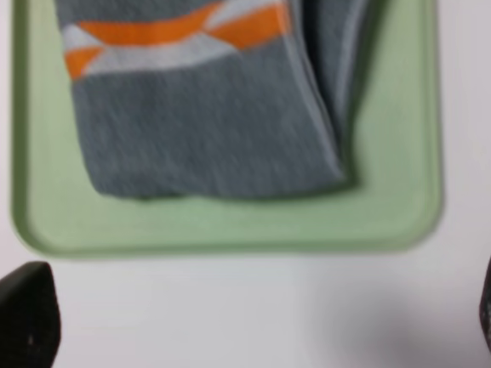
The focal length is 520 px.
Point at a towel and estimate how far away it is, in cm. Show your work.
Location: (211, 66)
Opposite edges: (71, 79), (351, 79)
Span in pixels = 351 − 71 = 280 px
Physical span ≈ 17.7 cm
Distance = focal length × physical span ÷ span in pixels = 520 × 17.7 ÷ 280 = 32.9 cm
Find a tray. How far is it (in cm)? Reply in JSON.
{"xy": [391, 206], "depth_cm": 32.4}
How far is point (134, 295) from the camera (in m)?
0.345
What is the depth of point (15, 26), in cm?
37.1
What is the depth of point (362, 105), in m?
0.330
